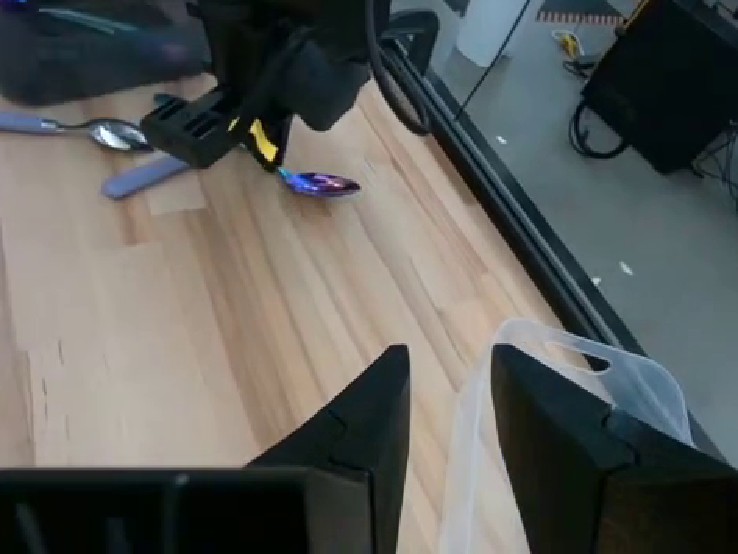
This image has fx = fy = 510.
To face the silver spoon seen at (109, 131) head-on, the hand should translate 25.7 cm left and 2.2 cm up.
For alignment with the lilac handle seen at (144, 177), the direction of travel is left.
Only counting the approach direction, the lilac handle seen at (144, 177) is forward of the fingertip plane by 30.6 cm.
Along the tool axis, the silver spoon seen at (109, 131) sits beyond the tool tip by 32.9 cm.
